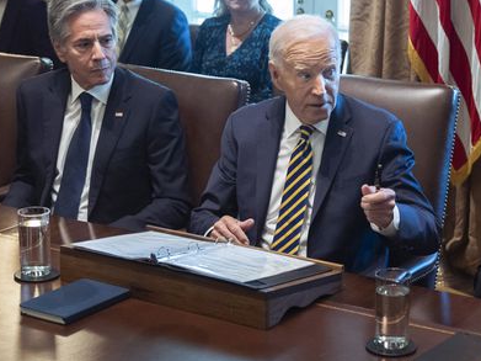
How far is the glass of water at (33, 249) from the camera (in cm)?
224.4
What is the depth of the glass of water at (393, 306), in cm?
185.9
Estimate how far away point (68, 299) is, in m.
2.07
